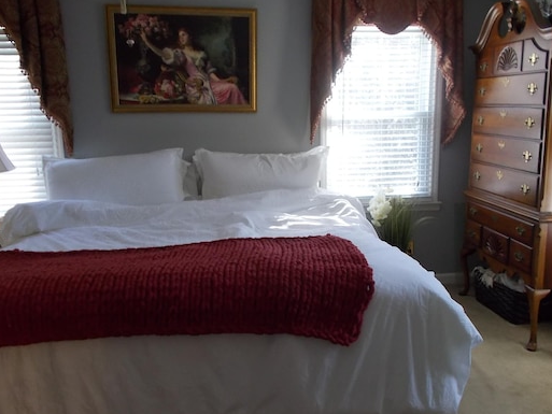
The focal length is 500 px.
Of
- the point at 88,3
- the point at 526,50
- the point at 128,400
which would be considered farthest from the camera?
the point at 88,3

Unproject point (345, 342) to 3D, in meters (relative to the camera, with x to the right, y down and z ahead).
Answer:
(0.24, 0.46, 1.69)

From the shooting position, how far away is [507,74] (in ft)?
9.48

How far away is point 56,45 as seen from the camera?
3179mm

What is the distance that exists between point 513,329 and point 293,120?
6.39 feet

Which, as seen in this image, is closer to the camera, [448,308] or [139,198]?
[448,308]

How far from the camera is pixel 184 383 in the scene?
1.69 m

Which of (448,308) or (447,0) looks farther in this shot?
(447,0)

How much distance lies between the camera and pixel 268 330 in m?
1.70

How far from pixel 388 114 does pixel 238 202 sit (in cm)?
138

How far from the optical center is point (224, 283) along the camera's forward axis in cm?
174

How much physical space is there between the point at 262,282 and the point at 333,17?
7.28 ft

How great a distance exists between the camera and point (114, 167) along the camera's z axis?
314 centimetres

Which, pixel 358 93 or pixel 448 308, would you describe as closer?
pixel 448 308

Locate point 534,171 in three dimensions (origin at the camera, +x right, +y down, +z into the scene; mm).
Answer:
(1374, -189, 2656)

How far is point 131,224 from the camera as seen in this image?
2700 millimetres

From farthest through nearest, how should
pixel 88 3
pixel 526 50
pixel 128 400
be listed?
pixel 88 3
pixel 526 50
pixel 128 400

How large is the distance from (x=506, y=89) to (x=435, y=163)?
86cm

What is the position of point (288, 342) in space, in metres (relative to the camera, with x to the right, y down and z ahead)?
(0.04, 0.46, 1.70)

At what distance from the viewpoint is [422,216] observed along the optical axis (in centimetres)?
374

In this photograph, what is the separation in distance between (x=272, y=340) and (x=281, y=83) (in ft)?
7.21

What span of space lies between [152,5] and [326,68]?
1202 mm

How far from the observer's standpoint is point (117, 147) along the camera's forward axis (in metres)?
3.42
